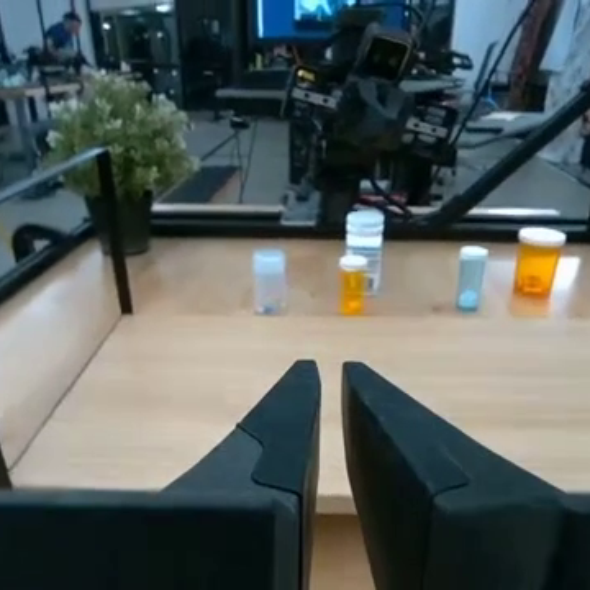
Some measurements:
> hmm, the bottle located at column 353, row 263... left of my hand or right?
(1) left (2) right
2
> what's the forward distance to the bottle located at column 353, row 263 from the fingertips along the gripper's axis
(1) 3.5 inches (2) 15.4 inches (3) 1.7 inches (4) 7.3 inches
2
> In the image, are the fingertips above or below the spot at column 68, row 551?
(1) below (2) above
2
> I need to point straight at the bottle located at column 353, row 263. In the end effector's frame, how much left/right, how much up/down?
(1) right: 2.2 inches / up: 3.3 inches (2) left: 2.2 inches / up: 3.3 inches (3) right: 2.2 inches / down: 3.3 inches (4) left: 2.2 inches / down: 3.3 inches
3
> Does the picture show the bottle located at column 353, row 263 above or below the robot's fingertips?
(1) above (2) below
1
